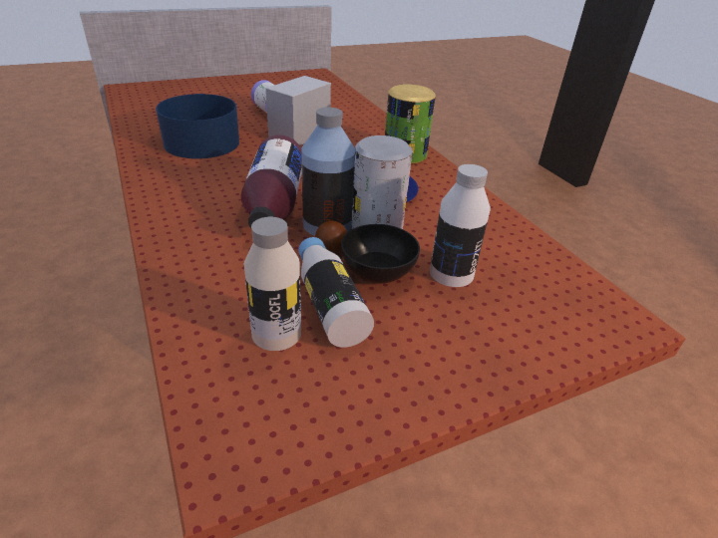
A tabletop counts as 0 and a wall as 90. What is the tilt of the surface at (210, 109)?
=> 89 deg
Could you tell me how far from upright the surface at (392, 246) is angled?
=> 34 deg
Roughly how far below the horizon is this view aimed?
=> 37 deg
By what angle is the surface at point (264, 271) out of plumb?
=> 25 deg
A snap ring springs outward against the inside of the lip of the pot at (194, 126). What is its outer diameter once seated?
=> 5 inches
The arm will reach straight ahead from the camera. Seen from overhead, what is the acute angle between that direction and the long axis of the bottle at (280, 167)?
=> 2 deg
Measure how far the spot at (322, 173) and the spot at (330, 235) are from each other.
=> 3 inches
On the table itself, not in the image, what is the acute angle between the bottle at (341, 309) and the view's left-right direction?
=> 70 deg
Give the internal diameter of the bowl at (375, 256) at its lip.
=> 3 inches
